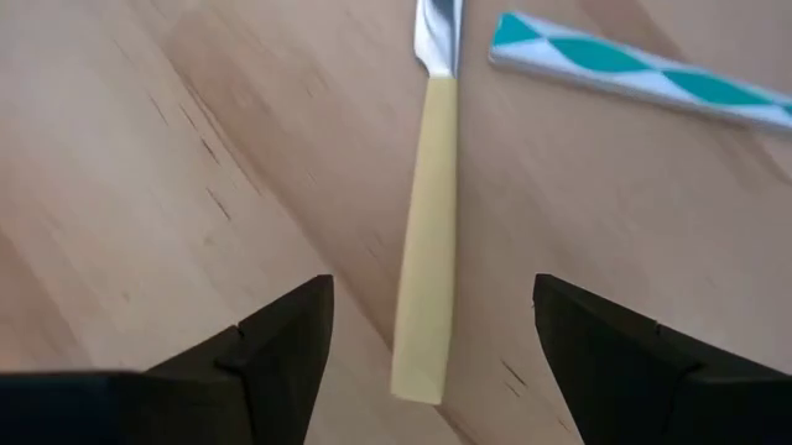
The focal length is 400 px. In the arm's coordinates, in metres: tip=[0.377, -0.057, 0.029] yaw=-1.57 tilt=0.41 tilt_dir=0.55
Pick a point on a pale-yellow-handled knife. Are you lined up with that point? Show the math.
Pale-yellow-handled knife: pixel (426, 247)
Where the gripper would land: (449, 279)
Offset right in the picture ≈ -0.008 m
Offset up in the picture ≈ 0.011 m
Picture right, in the arm's axes = (cos(yaw), sin(yaw)) = (cos(-1.57), sin(-1.57)) = (0.001, -1.000)
Picture up, in the arm's axes = (-sin(yaw), cos(yaw)) = (1.000, 0.001)
Move = offset right · picture right + offset up · picture up = -0.008 · (0.001, -1.000) + 0.011 · (1.000, 0.001) = (0.011, 0.008) m
Goal = tip + move = (0.377, -0.057) + (0.011, 0.008) = (0.388, -0.049) m
Distance to move = √(0.011² + 0.008²) = 0.014 m
Lined up (within 0.02 m)? 0.014 < 0.02, so yes
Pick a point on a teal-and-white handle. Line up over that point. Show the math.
Teal-and-white handle: pixel (644, 74)
Where the gripper would land: (449, 279)
Offset right in the picture ≈ 0.061 m
Offset up in the picture ≈ 0.066 m
Picture right, in the arm's axes = (cos(yaw), sin(yaw)) = (cos(-1.57), sin(-1.57)) = (0.001, -1.000)
Picture up, in the arm's axes = (-sin(yaw), cos(yaw)) = (1.000, 0.001)
Move = offset right · picture right + offset up · picture up = 0.061 · (0.001, -1.000) + 0.066 · (1.000, 0.001) = (0.066, -0.061) m
Goal = tip + move = (0.377, -0.057) + (0.066, -0.061) = (0.443, -0.118) m
Distance to move = √(0.066² + (-0.061)²) = 0.090 m
Lined up to begin with (within 0.02 m)? 0.090 ≥ 0.02, so no
